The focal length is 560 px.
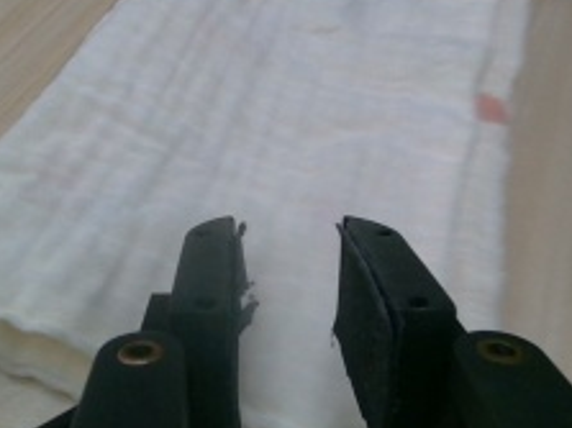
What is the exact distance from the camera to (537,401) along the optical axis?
6.3cm

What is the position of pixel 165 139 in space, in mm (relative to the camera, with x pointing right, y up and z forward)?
(-36, 22, 164)

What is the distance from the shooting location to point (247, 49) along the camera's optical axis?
191 mm

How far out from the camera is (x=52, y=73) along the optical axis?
0.170 meters

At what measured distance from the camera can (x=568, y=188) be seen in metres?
0.199

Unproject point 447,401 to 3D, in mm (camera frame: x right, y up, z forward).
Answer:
(21, -25, 75)

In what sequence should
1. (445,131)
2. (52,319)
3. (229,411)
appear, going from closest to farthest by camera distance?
(229,411), (52,319), (445,131)

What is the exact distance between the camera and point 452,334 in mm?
76

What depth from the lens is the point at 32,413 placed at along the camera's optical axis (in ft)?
0.386

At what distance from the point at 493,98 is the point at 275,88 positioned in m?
0.086

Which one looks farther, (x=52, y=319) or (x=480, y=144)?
(x=480, y=144)

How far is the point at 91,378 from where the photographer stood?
0.063m

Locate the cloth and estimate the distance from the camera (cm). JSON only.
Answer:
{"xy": [270, 139], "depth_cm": 17.2}

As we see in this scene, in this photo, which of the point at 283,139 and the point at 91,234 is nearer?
the point at 91,234

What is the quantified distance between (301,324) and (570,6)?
0.692 ft

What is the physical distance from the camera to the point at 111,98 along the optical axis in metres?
0.168

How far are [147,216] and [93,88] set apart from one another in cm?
4.9

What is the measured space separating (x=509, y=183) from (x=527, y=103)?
0.043 meters
